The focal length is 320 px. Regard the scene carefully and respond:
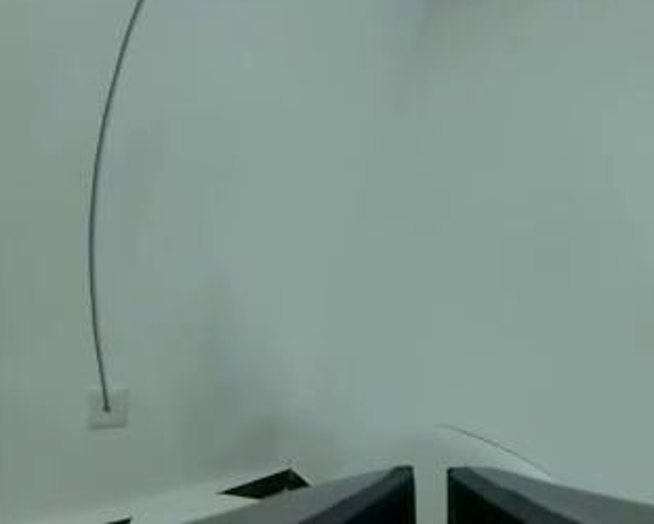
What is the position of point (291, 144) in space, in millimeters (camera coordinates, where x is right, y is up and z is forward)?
(-101, 308, 861)

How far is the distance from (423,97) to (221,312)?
0.877 metres

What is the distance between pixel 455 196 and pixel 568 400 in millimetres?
596

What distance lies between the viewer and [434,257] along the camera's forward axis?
81.9cm

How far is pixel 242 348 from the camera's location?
0.868 meters

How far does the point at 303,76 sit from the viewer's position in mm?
836

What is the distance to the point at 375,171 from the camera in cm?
104.3

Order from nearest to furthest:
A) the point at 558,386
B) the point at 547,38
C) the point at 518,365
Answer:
1. the point at 558,386
2. the point at 518,365
3. the point at 547,38

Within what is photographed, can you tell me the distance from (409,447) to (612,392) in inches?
18.00

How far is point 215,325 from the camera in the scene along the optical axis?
810 millimetres

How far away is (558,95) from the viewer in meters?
0.659

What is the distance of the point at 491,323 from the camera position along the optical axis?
2.193 feet

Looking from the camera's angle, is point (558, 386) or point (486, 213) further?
point (486, 213)

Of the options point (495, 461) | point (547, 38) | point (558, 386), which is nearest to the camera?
point (495, 461)

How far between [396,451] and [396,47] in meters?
1.194

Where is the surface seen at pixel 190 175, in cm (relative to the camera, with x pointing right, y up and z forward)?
(-30.0, 18.8, 71.6)

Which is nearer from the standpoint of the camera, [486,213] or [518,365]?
[518,365]

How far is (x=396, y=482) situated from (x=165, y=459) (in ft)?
2.987

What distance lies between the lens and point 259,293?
34.61 inches

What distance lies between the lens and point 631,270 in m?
0.463

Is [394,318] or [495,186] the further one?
[394,318]

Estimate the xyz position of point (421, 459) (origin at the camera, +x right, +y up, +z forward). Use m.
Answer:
(0.128, -0.299, 0.407)

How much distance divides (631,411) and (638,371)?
0.289ft
